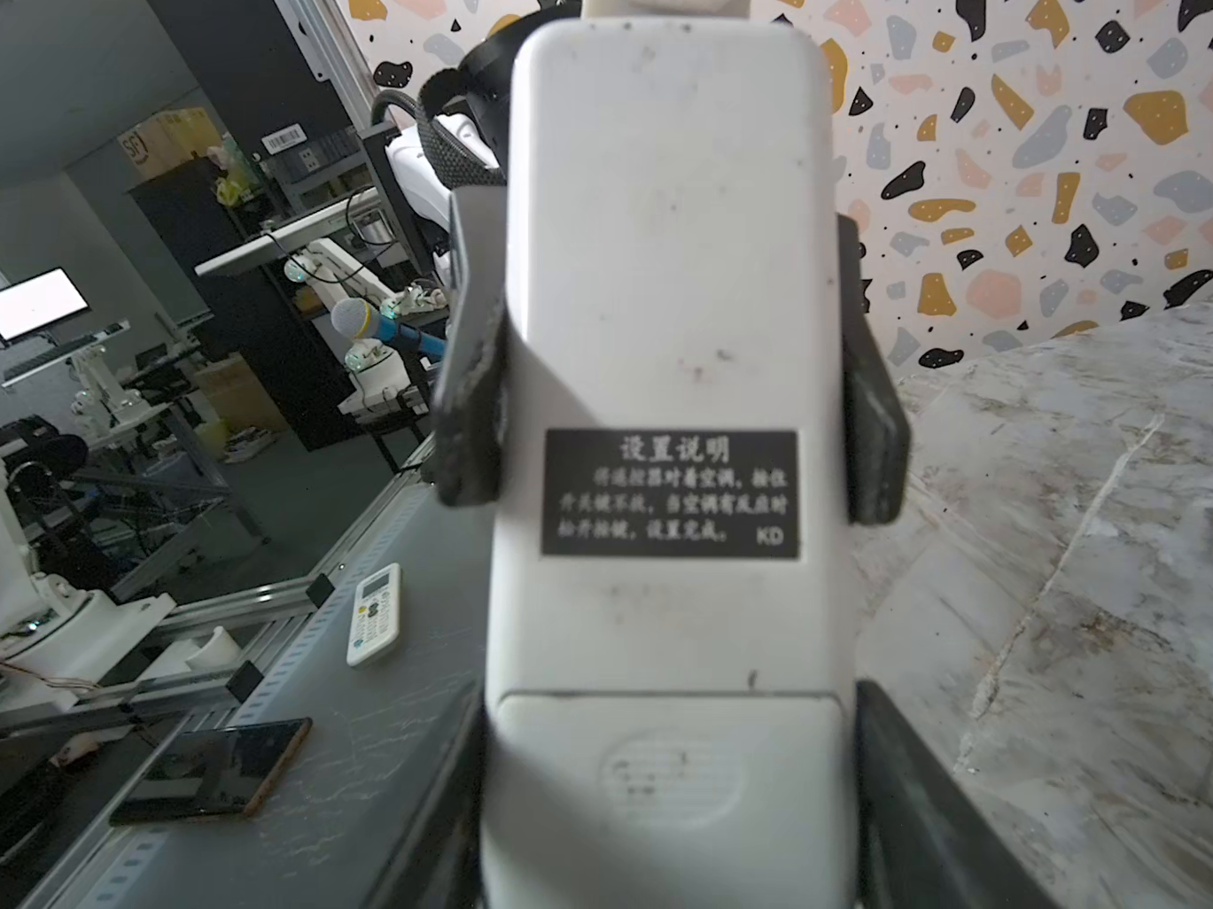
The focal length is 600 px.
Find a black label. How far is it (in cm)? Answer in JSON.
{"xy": [645, 493], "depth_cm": 8.1}
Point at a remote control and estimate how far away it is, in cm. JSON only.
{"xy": [374, 633], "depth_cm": 59.2}
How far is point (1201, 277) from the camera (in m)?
0.632
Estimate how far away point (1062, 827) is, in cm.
28.2
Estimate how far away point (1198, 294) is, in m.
0.641
